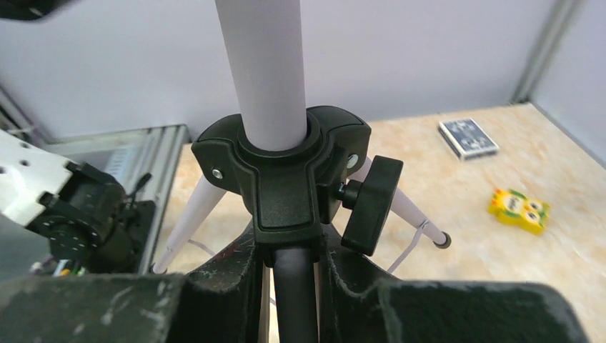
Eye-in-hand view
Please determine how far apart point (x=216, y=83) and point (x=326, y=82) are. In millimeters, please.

214 millimeters

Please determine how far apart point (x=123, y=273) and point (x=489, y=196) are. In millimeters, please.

536 millimeters

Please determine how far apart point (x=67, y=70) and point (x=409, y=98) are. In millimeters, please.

657 millimeters

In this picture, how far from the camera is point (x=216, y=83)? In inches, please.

23.4 inches

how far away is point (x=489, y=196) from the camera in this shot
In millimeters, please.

466 millimeters

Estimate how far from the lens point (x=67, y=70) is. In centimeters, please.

54.6 centimeters

